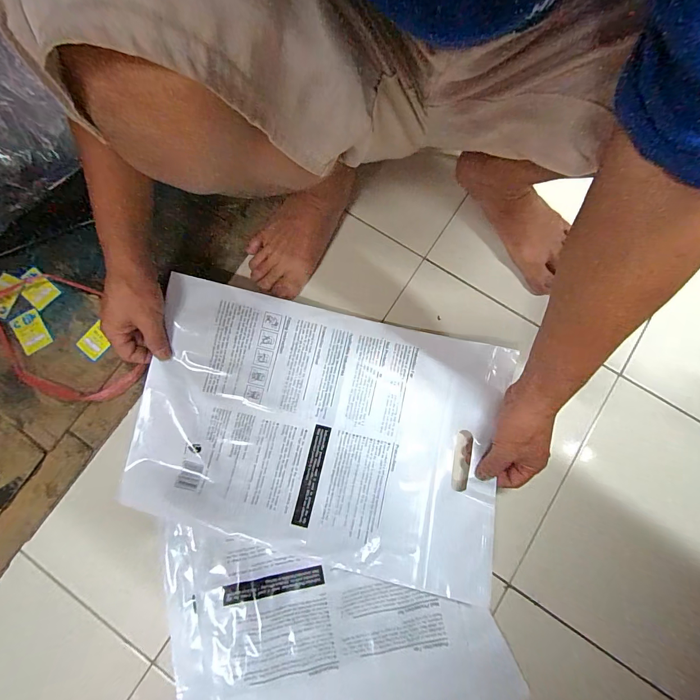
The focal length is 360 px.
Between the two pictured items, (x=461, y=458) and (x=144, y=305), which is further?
(x=461, y=458)

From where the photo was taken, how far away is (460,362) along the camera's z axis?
1.518ft

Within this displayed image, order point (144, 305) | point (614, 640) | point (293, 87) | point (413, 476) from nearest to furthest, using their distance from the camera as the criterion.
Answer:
point (293, 87) → point (144, 305) → point (413, 476) → point (614, 640)

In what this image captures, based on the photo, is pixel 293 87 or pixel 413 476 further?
pixel 413 476

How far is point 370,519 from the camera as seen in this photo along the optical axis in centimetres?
43.2

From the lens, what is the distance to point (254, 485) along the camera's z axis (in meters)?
0.448

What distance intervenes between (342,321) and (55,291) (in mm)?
398

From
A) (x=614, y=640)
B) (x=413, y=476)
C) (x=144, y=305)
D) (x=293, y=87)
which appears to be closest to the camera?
(x=293, y=87)

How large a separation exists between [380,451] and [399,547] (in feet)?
0.358

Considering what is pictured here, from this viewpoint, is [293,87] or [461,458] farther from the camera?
[461,458]

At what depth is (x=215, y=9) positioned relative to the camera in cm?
12.2

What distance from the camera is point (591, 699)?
498 mm

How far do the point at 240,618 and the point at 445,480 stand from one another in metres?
0.291

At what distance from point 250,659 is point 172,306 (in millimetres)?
422

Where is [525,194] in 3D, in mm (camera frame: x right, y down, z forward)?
(226, -200, 461)

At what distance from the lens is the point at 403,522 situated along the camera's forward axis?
424 mm

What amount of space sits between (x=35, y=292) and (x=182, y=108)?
0.497 meters

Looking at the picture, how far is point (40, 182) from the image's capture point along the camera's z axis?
0.485m

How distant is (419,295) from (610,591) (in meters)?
0.540

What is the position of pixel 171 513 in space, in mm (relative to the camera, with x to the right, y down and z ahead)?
(-223, 204, 446)

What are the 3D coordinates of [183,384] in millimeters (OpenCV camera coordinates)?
(-208, 43, 450)

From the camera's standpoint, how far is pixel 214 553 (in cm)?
43.7

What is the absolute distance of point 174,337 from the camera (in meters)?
0.445
